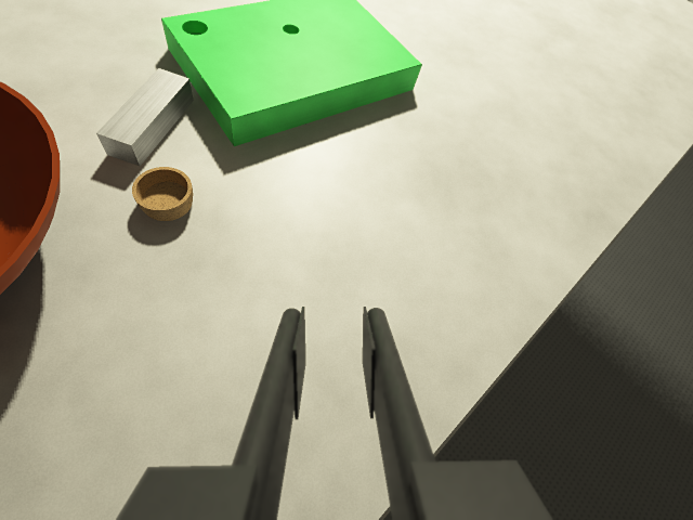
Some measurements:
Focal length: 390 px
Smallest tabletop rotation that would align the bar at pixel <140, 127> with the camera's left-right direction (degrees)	73
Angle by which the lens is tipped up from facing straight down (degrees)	31
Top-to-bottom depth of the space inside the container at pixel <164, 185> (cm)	1
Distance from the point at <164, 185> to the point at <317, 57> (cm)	15
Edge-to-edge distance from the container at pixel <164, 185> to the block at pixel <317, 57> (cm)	4
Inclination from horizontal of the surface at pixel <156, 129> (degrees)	90
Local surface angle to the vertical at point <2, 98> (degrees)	21
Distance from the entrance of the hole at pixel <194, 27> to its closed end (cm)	1
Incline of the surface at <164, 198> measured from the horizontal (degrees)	0
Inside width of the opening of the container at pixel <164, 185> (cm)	3
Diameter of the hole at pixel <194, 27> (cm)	2
